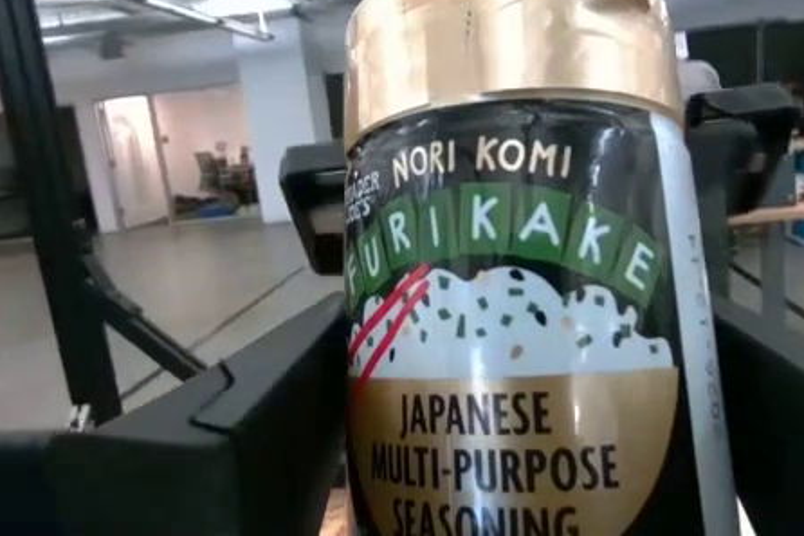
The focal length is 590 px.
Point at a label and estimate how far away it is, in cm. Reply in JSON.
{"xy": [511, 374], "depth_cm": 7.2}
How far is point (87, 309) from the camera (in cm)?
57.5
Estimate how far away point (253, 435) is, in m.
0.06
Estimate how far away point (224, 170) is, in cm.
544.4
